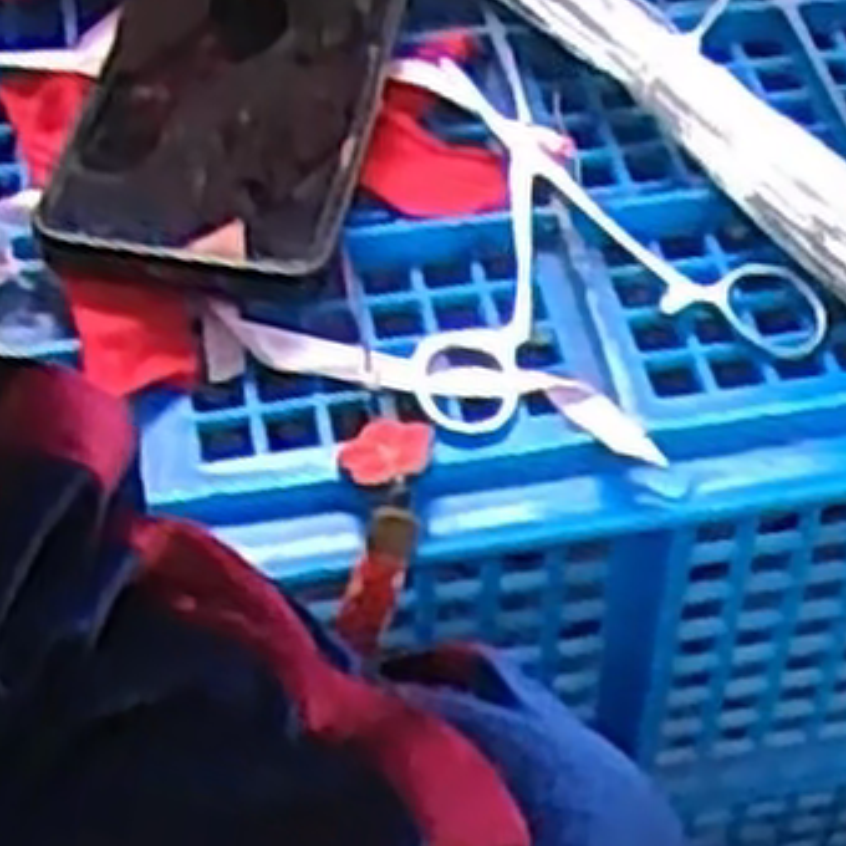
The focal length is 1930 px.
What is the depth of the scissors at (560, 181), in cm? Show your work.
Edge pixels: (395, 63), (799, 360)
Physical size parallel to the image plane ≈ 14.0 cm
Apparent size = √((799 - 395)² + (360 - 63)²) = 501 px
Distance = focal length · physical size / apparent size = 1930 · 14.0 / 501 = 53.9 cm
